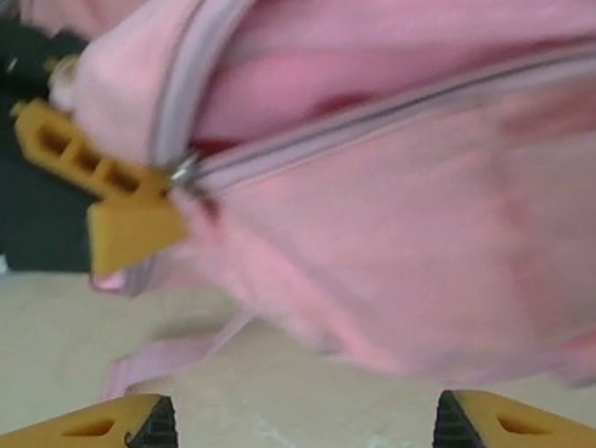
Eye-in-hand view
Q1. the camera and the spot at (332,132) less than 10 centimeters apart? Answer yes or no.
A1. No.

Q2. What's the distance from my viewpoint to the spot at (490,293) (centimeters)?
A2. 15.9

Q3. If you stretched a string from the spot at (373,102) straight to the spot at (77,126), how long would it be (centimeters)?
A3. 9.4

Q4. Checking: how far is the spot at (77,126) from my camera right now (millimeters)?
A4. 204

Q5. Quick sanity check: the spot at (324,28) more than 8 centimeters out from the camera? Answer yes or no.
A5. Yes.

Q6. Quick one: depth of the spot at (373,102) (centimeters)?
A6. 16.1

